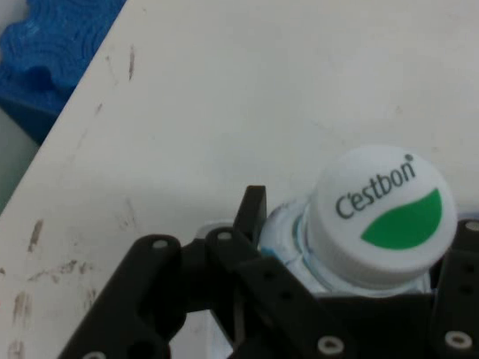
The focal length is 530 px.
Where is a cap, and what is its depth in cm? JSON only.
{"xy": [383, 215], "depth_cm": 12.9}
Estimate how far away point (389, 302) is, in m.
0.117
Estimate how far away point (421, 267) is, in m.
0.124
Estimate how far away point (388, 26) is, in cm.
44.0
